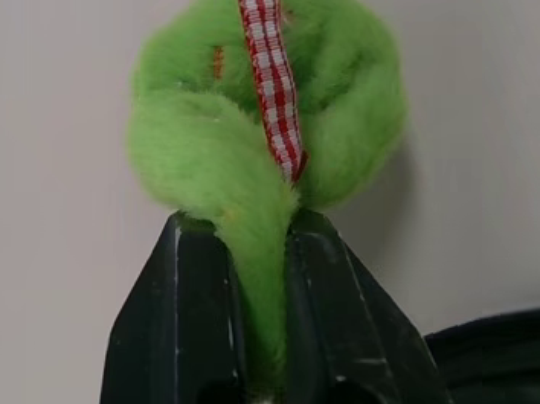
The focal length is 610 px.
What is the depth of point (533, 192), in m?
0.12
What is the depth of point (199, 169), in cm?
8.3
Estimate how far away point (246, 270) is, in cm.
7.5
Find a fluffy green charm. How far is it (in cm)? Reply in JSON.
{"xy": [197, 144], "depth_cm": 8.5}
